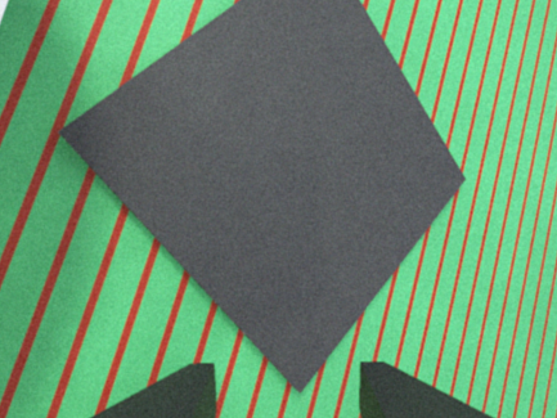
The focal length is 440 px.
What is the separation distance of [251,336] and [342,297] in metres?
0.032

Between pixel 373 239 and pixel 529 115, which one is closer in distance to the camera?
pixel 373 239

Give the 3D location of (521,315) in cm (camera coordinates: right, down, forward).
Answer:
(10.2, 4.5, 18.9)

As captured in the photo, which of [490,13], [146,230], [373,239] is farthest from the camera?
[490,13]

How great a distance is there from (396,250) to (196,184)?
0.073m

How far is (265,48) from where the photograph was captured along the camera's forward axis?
0.125 meters

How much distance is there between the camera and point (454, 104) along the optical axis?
0.549ft

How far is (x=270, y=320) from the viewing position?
128mm

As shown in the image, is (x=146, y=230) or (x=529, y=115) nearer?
(x=146, y=230)

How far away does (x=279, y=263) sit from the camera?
129mm

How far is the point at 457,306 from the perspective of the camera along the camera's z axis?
0.170 meters

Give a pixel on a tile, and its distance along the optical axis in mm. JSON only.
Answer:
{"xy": [278, 161], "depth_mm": 128}

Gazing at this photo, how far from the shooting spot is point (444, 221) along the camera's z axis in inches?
6.53

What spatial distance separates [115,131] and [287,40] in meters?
0.057

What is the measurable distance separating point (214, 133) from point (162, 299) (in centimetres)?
4.6

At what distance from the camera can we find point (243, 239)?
0.124m

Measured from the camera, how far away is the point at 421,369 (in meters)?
0.162

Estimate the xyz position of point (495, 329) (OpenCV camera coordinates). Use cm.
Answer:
(8.7, 4.8, 18.1)
